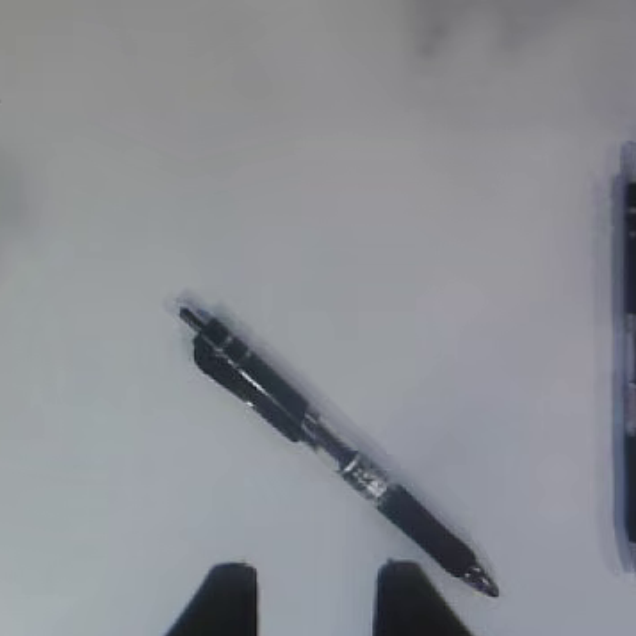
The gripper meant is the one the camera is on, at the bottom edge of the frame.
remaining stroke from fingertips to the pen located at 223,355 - 0.17m.
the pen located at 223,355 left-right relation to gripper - Left.
